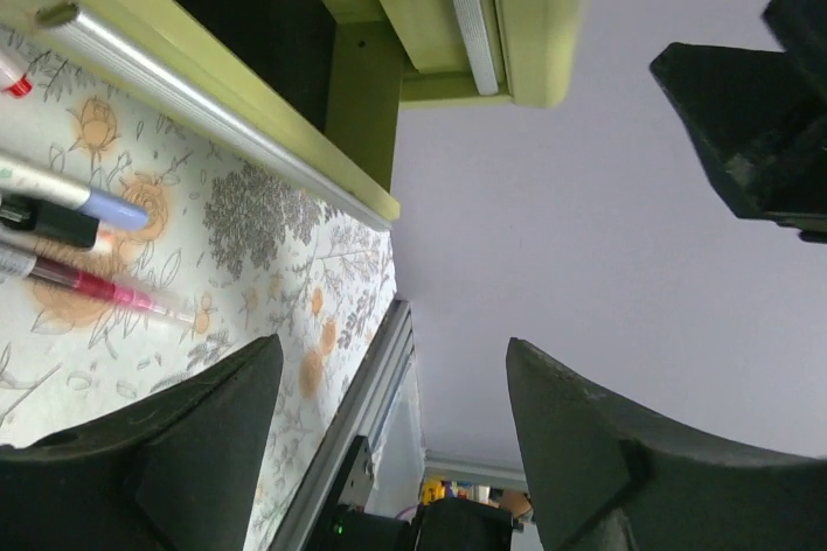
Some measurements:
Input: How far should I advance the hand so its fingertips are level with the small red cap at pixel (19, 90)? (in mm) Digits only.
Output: 67
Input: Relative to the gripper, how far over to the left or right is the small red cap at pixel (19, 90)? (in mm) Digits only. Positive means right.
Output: -119
